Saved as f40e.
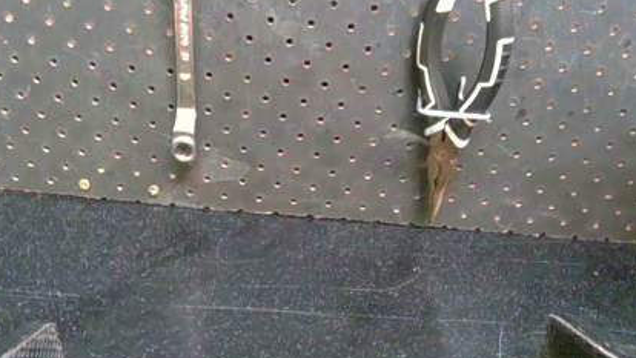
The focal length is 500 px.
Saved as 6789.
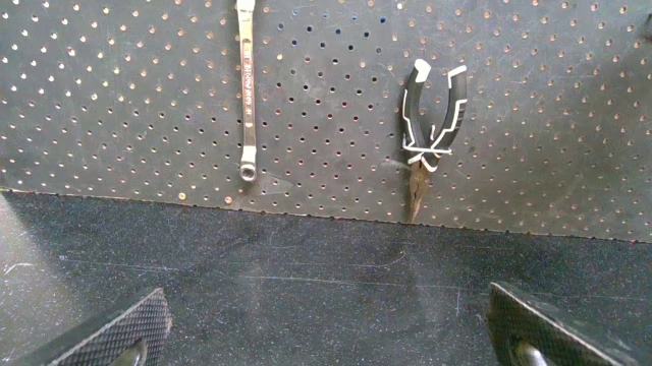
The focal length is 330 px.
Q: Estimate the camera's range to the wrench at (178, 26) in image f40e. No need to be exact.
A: 30 centimetres
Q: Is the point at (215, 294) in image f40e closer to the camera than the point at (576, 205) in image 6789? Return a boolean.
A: true
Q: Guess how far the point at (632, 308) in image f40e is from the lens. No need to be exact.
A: 34 centimetres
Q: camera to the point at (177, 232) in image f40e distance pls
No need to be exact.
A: 35 centimetres
